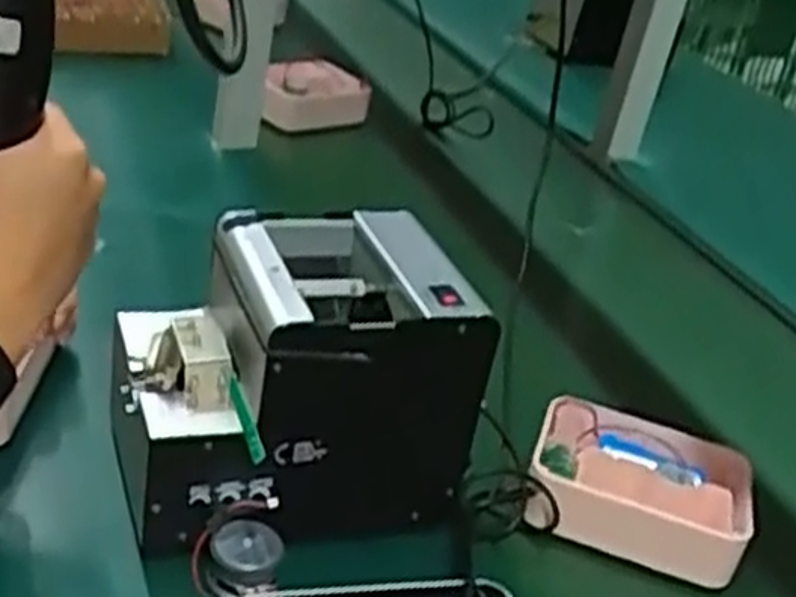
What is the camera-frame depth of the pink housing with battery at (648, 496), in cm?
67.7
